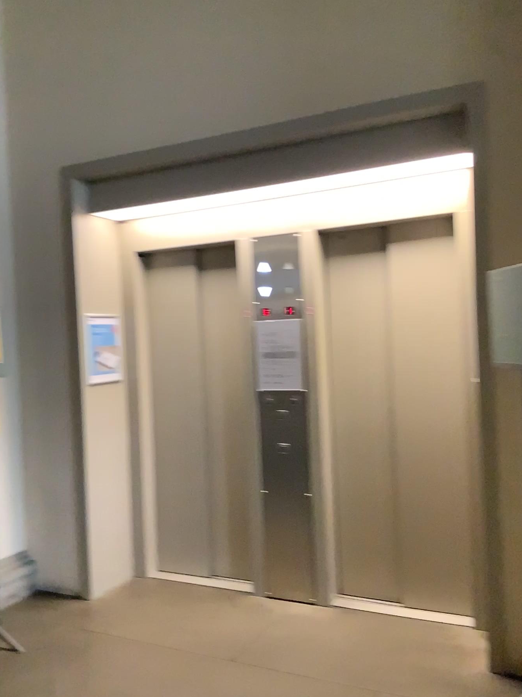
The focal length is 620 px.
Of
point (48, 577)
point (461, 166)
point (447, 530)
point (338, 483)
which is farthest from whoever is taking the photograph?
point (48, 577)

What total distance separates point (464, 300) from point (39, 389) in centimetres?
267

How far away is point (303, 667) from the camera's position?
9.70 ft

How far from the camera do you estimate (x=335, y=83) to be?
10.3 ft

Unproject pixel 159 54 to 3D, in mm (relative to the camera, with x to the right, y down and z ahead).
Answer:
(-583, -1692, 3585)

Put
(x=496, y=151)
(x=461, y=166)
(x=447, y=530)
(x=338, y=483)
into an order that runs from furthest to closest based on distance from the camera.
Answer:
(x=338, y=483) → (x=447, y=530) → (x=461, y=166) → (x=496, y=151)

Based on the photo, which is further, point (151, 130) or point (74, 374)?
point (74, 374)

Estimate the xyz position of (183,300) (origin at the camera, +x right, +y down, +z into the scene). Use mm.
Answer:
(-524, -320, 4207)

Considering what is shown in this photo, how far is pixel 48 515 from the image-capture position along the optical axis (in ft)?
13.3

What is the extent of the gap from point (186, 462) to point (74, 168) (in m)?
2.02

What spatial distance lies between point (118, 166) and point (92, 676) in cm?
275

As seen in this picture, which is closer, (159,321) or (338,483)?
(338,483)

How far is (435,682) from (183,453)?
208cm

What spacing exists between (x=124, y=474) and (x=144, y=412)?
1.41 ft

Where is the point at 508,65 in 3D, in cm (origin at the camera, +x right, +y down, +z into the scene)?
(110, -126, 276)

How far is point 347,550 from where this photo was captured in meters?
3.75

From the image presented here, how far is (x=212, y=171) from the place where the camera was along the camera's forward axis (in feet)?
11.7

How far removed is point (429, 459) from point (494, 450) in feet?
2.15

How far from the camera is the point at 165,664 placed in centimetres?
303

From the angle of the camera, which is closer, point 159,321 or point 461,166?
point 461,166

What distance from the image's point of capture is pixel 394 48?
118 inches

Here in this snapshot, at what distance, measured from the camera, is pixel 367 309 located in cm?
367

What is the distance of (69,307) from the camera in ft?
13.0
